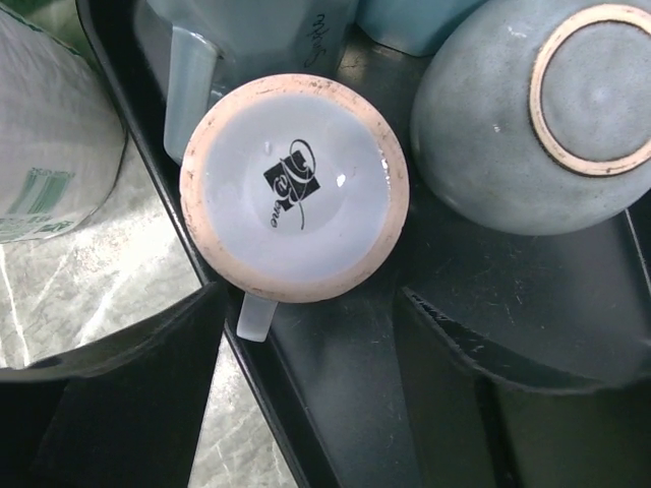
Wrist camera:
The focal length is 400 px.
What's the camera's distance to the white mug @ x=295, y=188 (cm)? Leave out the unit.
12.2

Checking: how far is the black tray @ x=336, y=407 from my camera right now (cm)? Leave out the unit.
22.5

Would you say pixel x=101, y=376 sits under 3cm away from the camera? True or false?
false

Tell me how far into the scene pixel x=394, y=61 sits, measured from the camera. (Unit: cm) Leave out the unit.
20.5

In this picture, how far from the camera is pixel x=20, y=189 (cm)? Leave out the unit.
13.7

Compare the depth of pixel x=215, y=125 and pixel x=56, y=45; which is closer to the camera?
pixel x=215, y=125

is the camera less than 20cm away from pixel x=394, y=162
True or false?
true

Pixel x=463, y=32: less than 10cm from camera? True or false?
false

